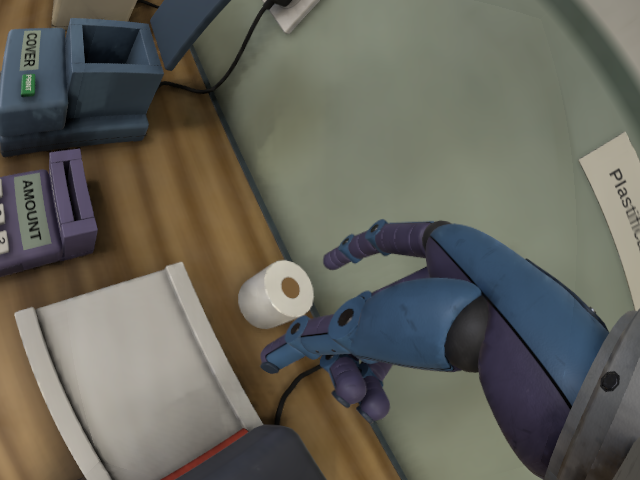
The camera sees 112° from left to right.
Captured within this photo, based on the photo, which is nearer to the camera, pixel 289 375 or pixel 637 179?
pixel 637 179

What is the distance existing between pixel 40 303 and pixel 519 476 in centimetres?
52.6

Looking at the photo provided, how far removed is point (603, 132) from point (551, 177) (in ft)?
0.198

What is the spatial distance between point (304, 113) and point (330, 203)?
108mm

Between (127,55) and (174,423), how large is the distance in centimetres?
38.9

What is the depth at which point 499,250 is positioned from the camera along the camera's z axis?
0.092m

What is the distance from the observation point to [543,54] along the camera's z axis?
0.623 feet

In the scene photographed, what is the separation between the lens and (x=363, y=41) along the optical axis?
287 millimetres

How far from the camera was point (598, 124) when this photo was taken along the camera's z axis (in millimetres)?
177

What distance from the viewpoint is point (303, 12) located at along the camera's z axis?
312 mm

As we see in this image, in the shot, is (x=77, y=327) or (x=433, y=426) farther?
(x=433, y=426)

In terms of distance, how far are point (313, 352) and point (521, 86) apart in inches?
9.91

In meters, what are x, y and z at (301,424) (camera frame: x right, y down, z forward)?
(-0.020, 0.201, 0.317)

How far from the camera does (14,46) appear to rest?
179 millimetres

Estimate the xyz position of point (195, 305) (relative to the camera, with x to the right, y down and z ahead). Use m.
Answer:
(-0.103, 0.054, 0.255)

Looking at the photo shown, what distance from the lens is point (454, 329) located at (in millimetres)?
80

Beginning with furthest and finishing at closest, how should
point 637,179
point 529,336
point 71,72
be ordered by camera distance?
point 71,72, point 637,179, point 529,336

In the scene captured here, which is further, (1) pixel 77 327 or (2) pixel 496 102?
(2) pixel 496 102

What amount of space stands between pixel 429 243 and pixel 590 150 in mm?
195

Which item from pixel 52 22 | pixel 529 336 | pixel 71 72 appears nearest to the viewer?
pixel 529 336

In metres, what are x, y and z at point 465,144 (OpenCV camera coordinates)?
(0.125, -0.082, 0.254)

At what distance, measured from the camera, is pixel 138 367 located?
0.206 meters

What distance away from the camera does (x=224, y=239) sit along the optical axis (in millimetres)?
358
